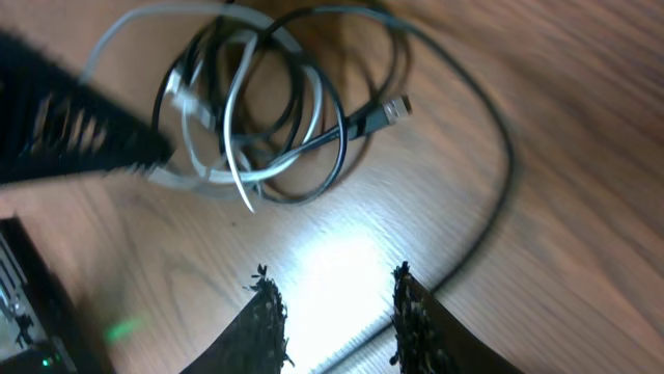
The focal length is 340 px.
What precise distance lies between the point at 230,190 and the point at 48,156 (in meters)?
0.155

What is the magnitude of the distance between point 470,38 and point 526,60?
0.031m

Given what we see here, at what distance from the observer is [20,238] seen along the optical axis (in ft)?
1.370

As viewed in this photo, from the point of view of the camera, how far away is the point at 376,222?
0.701 feet

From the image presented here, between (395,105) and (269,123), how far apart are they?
94 mm

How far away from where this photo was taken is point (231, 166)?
244 millimetres

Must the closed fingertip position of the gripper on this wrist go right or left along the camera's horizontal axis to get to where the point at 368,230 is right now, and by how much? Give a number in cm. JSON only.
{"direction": "right", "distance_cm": 2.6}

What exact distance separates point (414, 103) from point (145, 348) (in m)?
0.335

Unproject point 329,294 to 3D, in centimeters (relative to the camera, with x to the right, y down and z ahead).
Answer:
(0.0, 7.5, 23.2)

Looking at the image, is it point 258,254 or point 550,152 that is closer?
point 550,152

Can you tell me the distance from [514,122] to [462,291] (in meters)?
0.098

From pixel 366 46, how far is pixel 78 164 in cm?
16.6

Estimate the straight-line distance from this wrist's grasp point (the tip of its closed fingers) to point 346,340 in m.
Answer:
0.151

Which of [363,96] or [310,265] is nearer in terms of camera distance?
[363,96]

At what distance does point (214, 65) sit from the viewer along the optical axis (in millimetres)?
266

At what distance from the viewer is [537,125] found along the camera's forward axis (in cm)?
17.2

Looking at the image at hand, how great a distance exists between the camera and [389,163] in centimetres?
20.8

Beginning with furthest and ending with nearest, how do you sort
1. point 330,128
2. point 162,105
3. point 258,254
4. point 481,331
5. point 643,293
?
point 162,105, point 258,254, point 330,128, point 481,331, point 643,293

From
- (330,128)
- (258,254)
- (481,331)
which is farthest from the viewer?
(258,254)

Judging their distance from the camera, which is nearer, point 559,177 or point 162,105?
point 559,177

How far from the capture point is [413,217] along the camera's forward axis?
203mm

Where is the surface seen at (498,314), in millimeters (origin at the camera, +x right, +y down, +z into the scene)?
(94, 71, 185)

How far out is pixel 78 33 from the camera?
0.346m

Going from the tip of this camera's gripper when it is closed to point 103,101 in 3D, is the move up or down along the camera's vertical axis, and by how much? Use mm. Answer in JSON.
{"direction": "up", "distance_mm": 65}

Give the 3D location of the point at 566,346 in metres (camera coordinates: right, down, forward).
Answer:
(0.123, 0.083, 0.172)

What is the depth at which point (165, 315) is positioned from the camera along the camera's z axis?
12.20 inches

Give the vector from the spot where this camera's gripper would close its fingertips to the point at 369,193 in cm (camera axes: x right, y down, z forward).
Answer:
(2.6, -3.0, 12.0)
